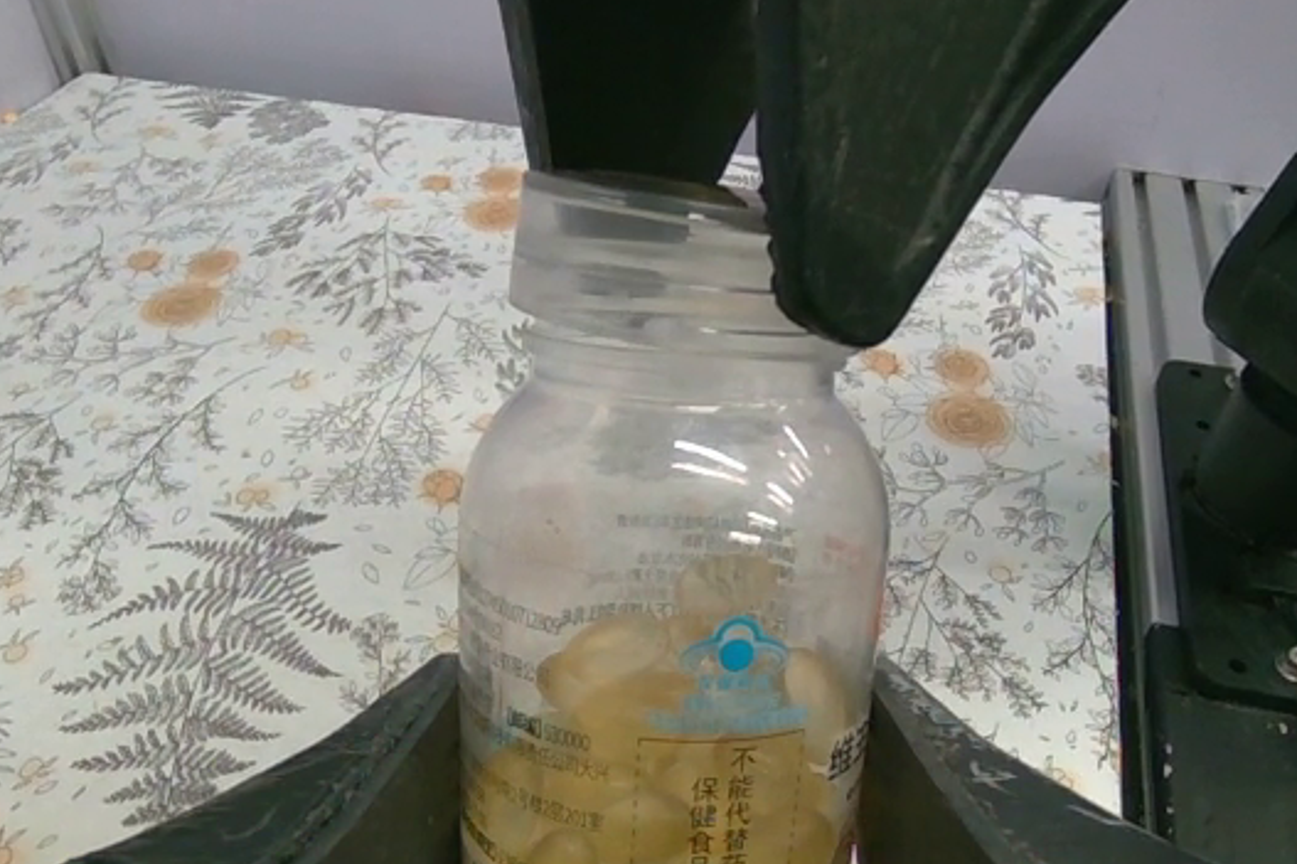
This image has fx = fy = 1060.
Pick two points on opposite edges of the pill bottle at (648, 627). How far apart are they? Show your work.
Physical size ≈ 4.5 cm
Endpoints: (462, 612), (874, 647)
Size in the image = √((874 - 462)² + (647 - 612)²) = 413 px
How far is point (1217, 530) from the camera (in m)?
0.424
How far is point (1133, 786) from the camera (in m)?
0.362
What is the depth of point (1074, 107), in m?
0.649
